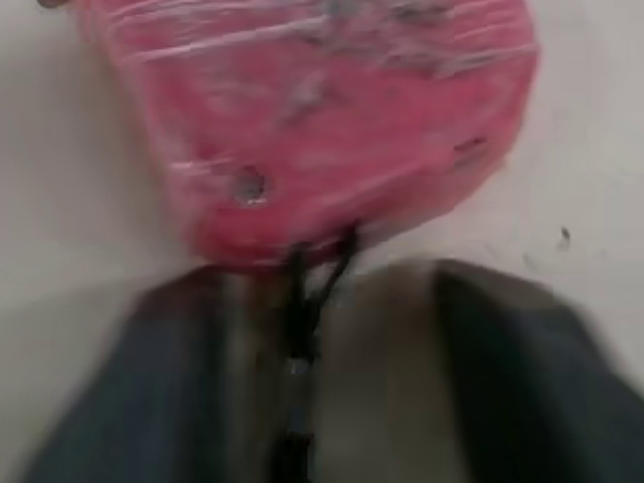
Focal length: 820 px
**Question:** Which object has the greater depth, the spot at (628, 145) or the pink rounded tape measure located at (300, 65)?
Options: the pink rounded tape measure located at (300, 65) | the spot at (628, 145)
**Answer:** the spot at (628, 145)

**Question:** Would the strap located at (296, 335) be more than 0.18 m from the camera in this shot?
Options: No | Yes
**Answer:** No

